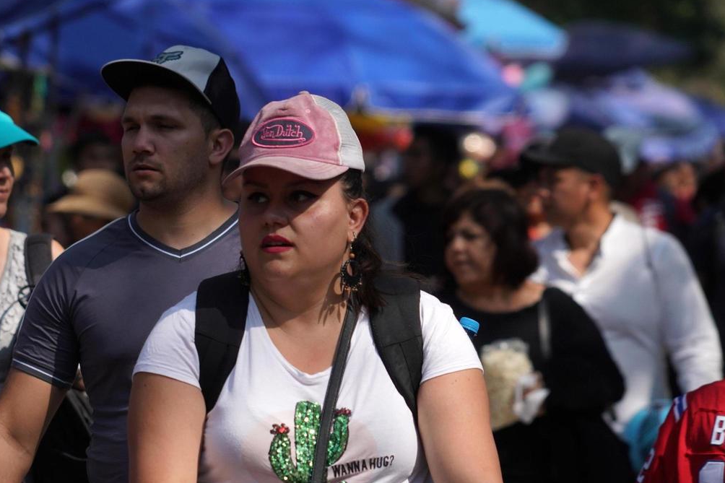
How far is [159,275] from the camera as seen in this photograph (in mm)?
7957

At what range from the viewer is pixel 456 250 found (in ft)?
39.8

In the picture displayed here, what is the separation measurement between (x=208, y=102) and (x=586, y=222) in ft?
19.6

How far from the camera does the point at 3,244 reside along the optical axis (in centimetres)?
998

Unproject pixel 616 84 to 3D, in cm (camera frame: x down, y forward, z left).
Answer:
(-394, 7385, -635)

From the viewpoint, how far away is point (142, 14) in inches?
960

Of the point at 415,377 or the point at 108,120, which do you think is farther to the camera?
the point at 108,120

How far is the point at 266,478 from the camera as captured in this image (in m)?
6.28

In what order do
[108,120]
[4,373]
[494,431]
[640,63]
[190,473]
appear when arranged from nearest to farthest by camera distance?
[190,473] → [4,373] → [494,431] → [108,120] → [640,63]

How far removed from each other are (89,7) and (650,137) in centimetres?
4916

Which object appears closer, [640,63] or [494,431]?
[494,431]

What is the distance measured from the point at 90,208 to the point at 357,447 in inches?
346

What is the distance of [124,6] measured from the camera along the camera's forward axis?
25.1m

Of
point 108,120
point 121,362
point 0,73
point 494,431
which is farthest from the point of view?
point 108,120

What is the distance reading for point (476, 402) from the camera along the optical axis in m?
6.45

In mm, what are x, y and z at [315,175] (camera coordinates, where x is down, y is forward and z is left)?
(-142, 6314, 101)

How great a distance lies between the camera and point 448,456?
635 cm

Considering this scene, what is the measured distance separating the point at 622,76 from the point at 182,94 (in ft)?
214

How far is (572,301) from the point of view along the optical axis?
11.8 m

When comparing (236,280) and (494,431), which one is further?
(494,431)

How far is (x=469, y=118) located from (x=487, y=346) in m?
14.6

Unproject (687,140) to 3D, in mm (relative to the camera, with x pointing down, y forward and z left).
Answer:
(-2656, 77624, -8548)

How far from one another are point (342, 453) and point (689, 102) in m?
71.0
